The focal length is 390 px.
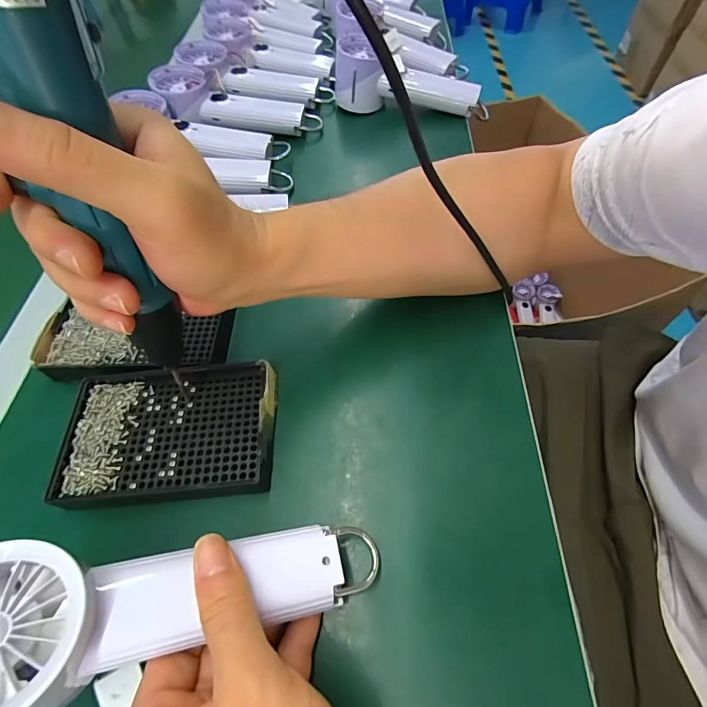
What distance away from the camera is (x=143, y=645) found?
0.17 metres

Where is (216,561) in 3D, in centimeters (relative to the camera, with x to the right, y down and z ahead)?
(-6.3, 9.5, 17.6)

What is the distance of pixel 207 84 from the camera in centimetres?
45.5

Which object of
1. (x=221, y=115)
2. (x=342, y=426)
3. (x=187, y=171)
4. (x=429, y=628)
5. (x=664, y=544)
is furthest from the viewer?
(x=221, y=115)

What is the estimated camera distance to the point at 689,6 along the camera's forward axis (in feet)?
4.95

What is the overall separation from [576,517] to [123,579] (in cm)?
37.0

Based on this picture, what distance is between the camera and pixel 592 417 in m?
0.39

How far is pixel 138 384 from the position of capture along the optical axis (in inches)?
11.23

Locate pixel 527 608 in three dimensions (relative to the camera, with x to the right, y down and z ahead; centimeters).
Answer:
(9.7, 14.2, 21.5)

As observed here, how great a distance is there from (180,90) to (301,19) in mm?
262

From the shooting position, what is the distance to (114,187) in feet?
0.45

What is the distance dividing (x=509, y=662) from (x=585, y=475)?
23.3 centimetres

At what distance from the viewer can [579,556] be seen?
348 mm

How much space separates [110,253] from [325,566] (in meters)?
0.18

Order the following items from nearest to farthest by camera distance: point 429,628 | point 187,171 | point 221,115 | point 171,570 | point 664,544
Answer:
point 187,171, point 171,570, point 429,628, point 664,544, point 221,115

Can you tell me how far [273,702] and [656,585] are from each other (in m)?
0.34

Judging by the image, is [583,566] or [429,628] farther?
[583,566]

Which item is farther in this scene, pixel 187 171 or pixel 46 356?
pixel 46 356

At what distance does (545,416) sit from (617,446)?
67mm

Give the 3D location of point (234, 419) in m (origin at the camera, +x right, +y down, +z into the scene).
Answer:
(-0.083, 0.046, 0.269)

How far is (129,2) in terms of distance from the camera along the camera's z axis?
6.308ft

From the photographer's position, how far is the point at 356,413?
0.909ft

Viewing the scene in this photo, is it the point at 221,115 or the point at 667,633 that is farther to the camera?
the point at 221,115
